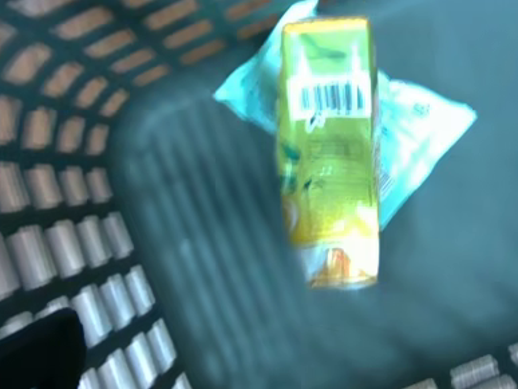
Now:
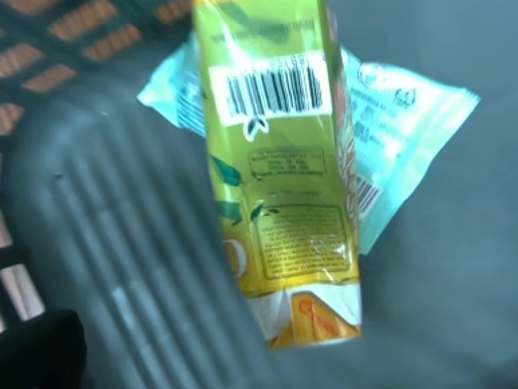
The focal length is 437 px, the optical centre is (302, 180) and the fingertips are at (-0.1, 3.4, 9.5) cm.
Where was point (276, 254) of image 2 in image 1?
[320, 215]
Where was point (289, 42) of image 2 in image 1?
[345, 64]
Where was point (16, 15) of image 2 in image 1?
[146, 30]
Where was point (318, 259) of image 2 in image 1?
[351, 221]
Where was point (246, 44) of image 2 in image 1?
[315, 63]
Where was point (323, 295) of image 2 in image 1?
[350, 253]
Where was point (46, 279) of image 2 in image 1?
[131, 227]
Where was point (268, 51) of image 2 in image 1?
[330, 69]
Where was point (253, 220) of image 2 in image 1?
[305, 191]
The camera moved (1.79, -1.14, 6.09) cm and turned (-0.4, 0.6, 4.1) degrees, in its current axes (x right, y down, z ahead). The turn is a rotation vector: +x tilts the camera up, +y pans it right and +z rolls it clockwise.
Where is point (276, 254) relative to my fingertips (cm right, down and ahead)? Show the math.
Same point in image 1: (320, 215)
Lens distortion: small
With the camera's turn undone = (320, 215) rotated by (0.4, -0.6, -4.1) degrees = (318, 211)
Shift in y = 211 − 254 = -43 px
Pixels from centre = 211 − 180 = 31 px
Depth = (focal length × move down − pixels from centre × move ahead) ÷ shift = (437 × (-1.14) − 31 × 6.09) ÷ (-43) = (-498.18 − 188.79) ÷ (-43) = -686.97 ÷ (-43) = 16.0 cm
Right of the camera = (x − centre x) × depth ÷ focal length = (276 − 302) × 16.0 ÷ 437 = -1.0 cm
Down from the camera = (y − centre y) × depth ÷ focal length = (254 − 180) × 16.0 ÷ 437 = 2.7 cm
From the fingertips = (right, down, depth) − fingertips = (-1.0, 2.7, 16.0) − (-0.1, 3.4, 9.5) = (-0.9, -0.7, 6.5) cm
Is that point where the fingertips would close? no
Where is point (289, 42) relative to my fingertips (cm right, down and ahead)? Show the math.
Same point in image 1: (345, 64)
Lens distortion: small
With the camera's turn undone = (345, 64) rotated by (0.4, -0.6, -4.1) degrees = (332, 58)
Shift in x = 332 − 289 = 43 px
Pixels from centre = 332 − 302 = 30 px
Depth = (focal length × move right − pixels from centre × move ahead) ÷ shift = (437 × 1.79 − 30 × 6.09) ÷ 43 = (782.23 − 182.7) ÷ 43 = 599.53 ÷ 43 = 13.9 cm
Right of the camera = (x − centre x) × depth ÷ focal length = (289 − 302) × 13.9 ÷ 437 = -0.4 cm
Down from the camera = (y − centre y) × depth ÷ focal length = (42 − 180) × 13.9 ÷ 437 = -4.4 cm
From the fingertips = (right, down, depth) − fingertips = (-0.4, -4.4, 13.9) − (-0.1, 3.4, 9.5) = (-0.3, -7.8, 4.4) cm
Is that point where the fingertips would close? no
